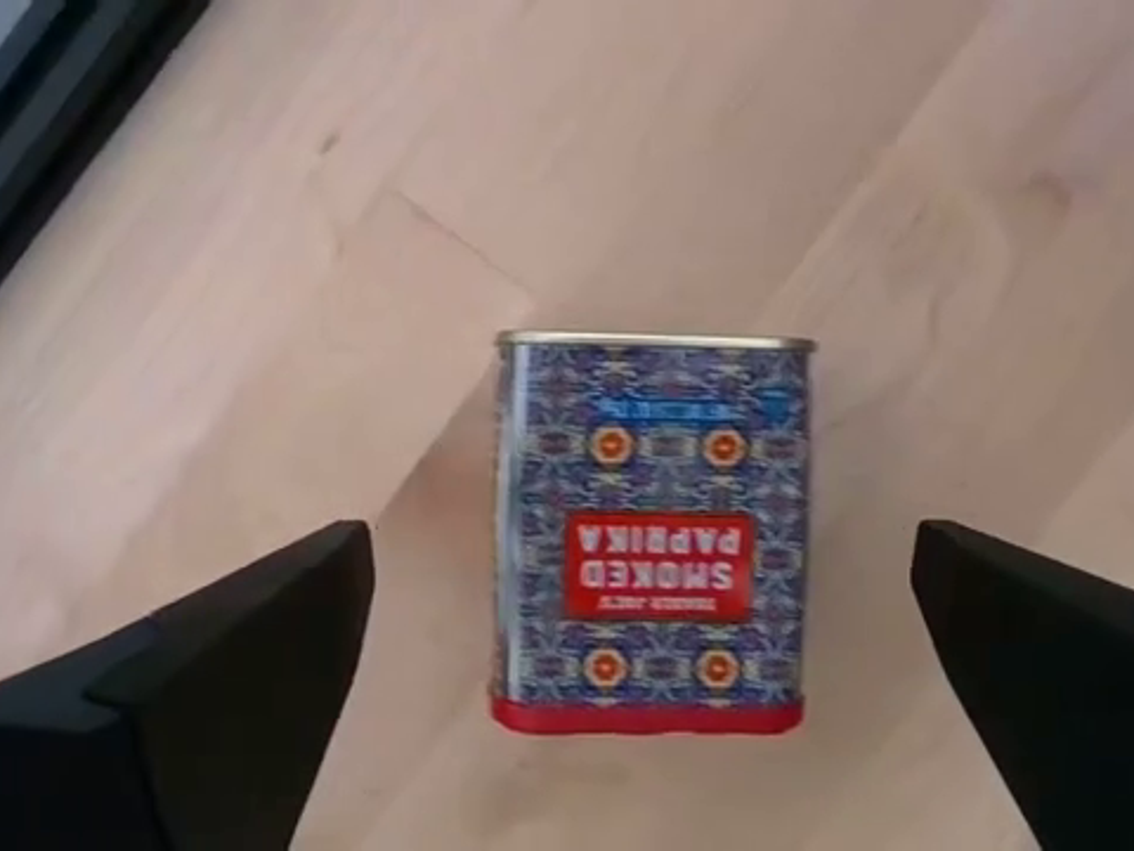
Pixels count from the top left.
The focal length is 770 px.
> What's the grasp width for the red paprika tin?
6.1 cm
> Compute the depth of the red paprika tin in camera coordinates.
14.9 cm
